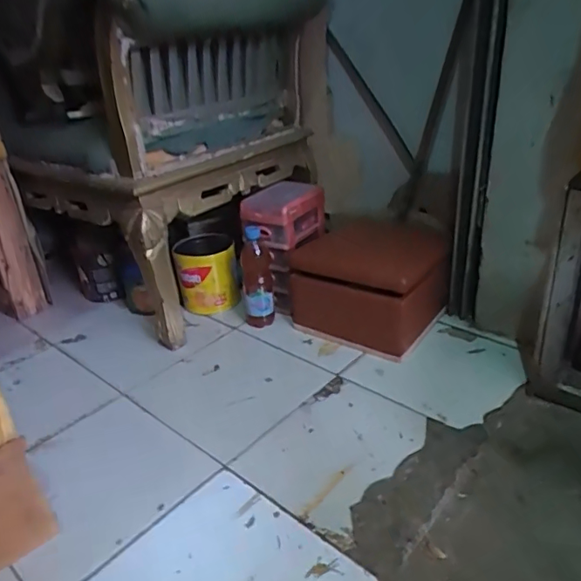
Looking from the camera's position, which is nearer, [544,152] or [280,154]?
[544,152]

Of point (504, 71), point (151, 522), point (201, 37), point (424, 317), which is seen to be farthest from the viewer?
point (424, 317)

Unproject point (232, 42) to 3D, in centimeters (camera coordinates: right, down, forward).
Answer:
(-13.4, -57.2, 116.7)

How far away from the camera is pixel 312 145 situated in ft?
4.352

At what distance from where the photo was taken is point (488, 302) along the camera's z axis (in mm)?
1054

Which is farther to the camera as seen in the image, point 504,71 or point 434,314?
point 434,314

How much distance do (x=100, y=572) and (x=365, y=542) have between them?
34.8 cm

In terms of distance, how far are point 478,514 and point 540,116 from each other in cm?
68.0

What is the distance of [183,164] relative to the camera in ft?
3.268

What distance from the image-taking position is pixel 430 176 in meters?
1.168

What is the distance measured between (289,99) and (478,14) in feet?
1.807

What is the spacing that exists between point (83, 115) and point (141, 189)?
0.231 metres

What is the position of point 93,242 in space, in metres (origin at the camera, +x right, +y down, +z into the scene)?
(-0.477, -0.117, 1.226)

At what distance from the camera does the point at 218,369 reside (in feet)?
3.386

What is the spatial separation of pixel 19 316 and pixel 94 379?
15.23 inches

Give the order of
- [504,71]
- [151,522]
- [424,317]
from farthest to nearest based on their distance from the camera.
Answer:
[424,317] → [504,71] → [151,522]

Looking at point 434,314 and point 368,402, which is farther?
point 434,314

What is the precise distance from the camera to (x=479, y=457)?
0.807m

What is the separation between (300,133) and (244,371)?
2.100 ft

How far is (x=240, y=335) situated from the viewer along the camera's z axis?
113.7 centimetres

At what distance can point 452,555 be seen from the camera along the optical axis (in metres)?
0.667

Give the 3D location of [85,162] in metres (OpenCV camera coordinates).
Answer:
(-0.400, -0.250, 0.990)

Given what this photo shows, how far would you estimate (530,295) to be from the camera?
997mm
